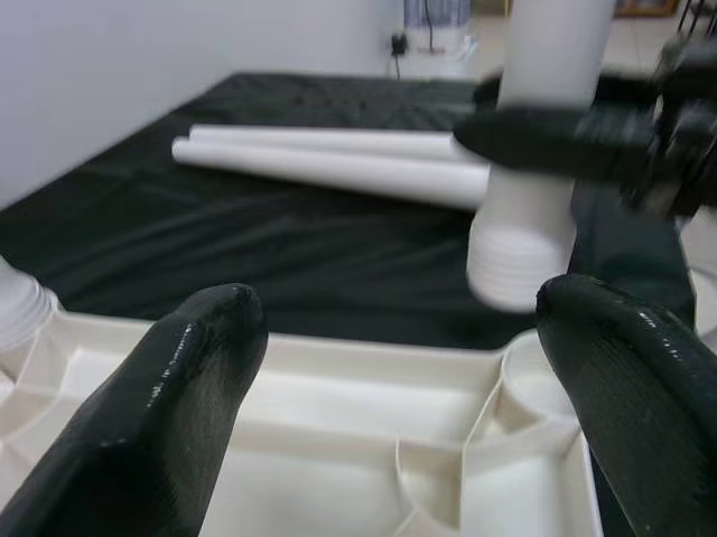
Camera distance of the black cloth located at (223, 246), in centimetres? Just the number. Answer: 40.5
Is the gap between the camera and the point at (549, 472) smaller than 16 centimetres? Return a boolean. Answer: False
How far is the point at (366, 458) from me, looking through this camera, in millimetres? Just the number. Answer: 228
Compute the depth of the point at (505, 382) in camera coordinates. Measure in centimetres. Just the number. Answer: 24.1
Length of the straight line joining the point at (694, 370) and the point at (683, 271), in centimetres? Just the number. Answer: 35.2
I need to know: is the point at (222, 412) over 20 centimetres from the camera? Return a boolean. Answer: False
